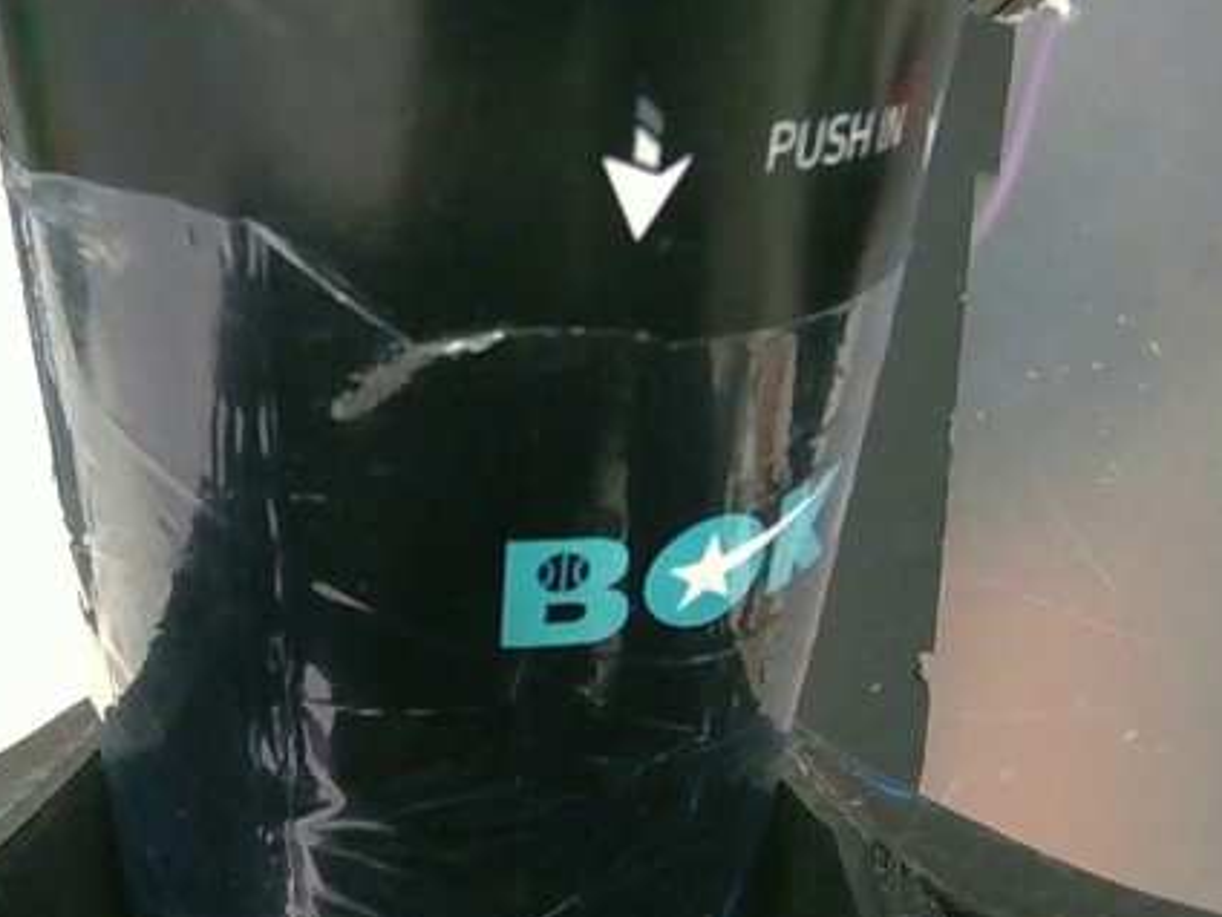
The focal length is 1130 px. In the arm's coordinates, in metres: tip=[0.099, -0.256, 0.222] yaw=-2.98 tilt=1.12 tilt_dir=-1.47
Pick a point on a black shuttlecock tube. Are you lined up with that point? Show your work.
Black shuttlecock tube: at (465, 197)
Where the gripper would land if lowered straight down: (436, 692)
Offset right in the picture ≈ -0.009 m, after correcting for the viewing angle (in raw pixels, the point is right of the landing spot)
Offset up in the picture ≈ 0.013 m
Picture right, in the arm's axes = (cos(yaw), sin(yaw)) = (cos(-2.98), sin(-2.98)) = (-0.987, -0.161)
Picture up, in the arm's axes = (-sin(yaw), cos(yaw)) = (0.161, -0.987)
Move = offset right · picture right + offset up · picture up = -0.009 · (-0.987, -0.161) + 0.013 · (0.161, -0.987) = (0.011, -0.011) m
Goal = tip + move = (0.099, -0.256) + (0.011, -0.011) = (0.110, -0.267) m
Length of the move = √(0.011² + (-0.011)²) = 0.016 m
Lined up (within 0.02 m)? 0.016 < 0.02, so yes
